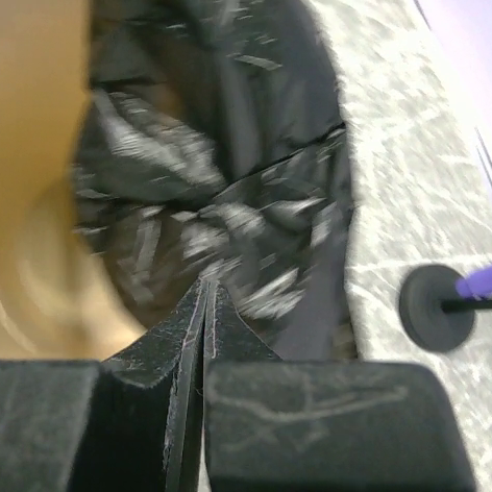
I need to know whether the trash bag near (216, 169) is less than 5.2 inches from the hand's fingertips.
yes

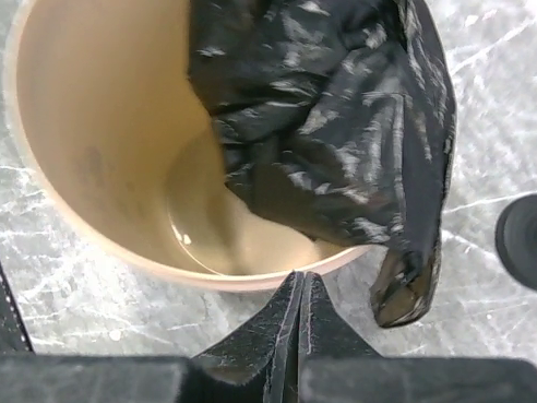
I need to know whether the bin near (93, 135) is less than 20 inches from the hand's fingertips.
yes

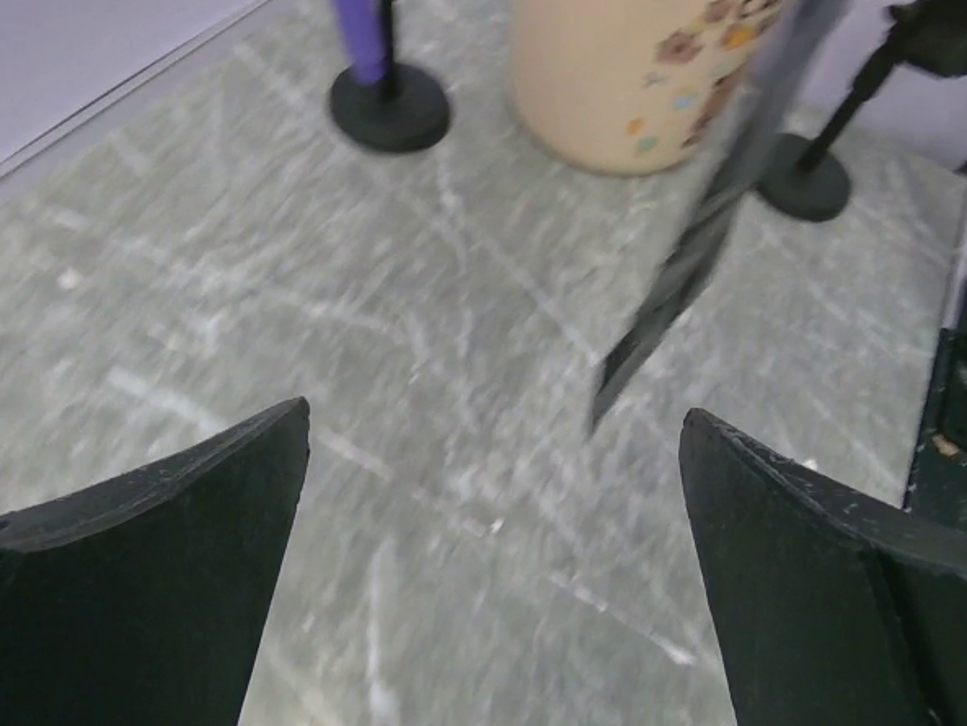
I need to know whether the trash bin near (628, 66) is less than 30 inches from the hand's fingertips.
yes

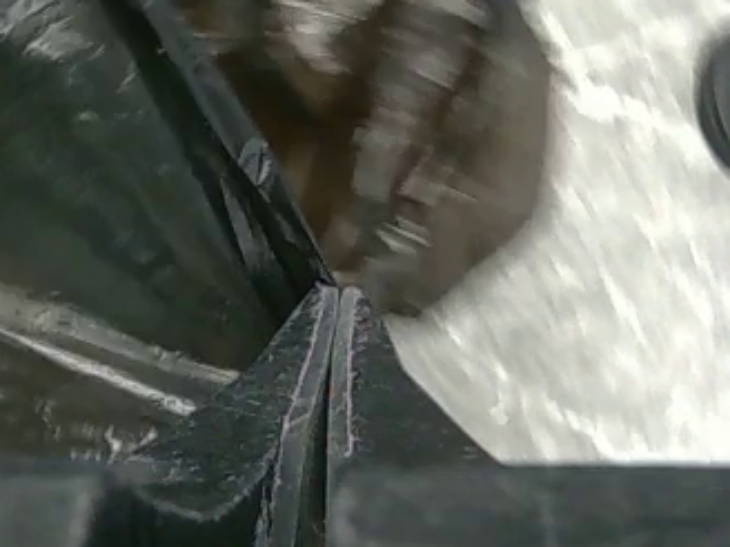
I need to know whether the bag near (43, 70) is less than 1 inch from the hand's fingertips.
no

